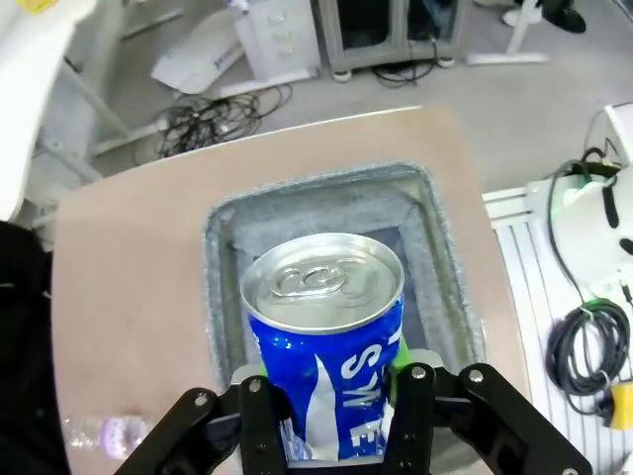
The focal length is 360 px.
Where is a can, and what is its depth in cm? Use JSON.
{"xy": [326, 336], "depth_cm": 9.8}
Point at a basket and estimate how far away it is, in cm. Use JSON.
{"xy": [316, 188], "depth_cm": 34.7}
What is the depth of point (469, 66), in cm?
146.6
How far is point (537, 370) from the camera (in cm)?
44.5
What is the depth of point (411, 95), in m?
1.449
